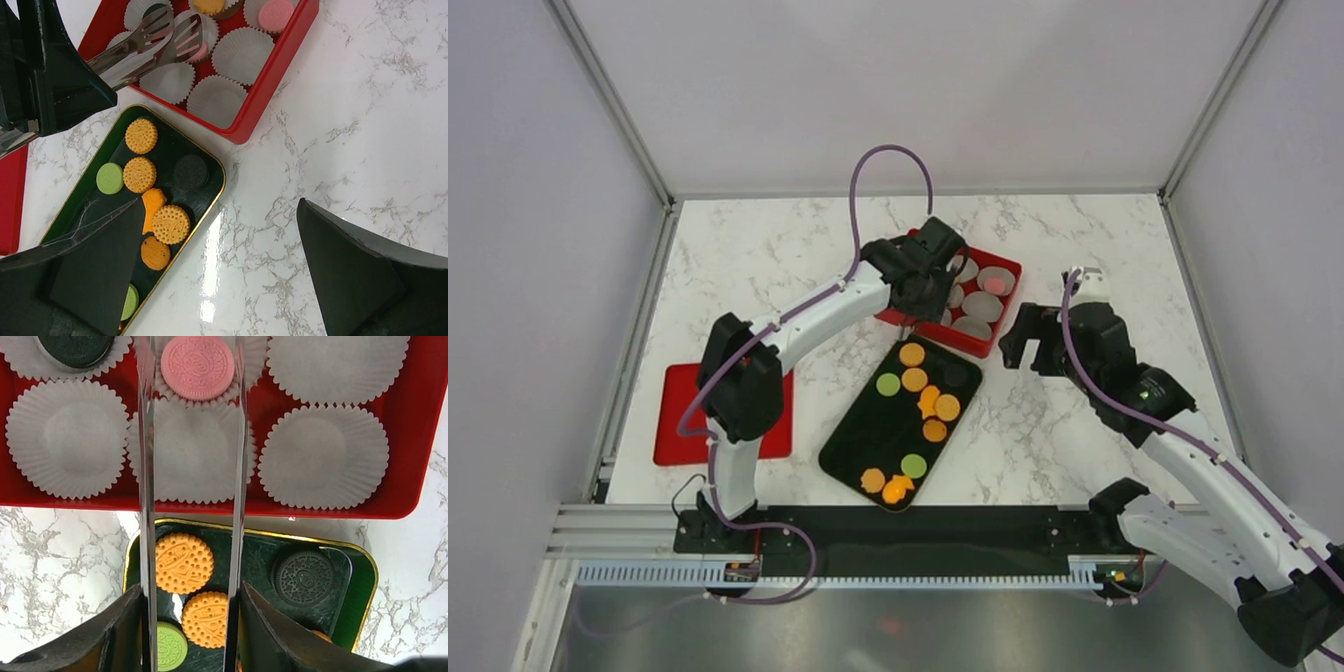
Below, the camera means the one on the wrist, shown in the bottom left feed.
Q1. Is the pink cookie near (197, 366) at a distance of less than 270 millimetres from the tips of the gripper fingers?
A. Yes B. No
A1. A.

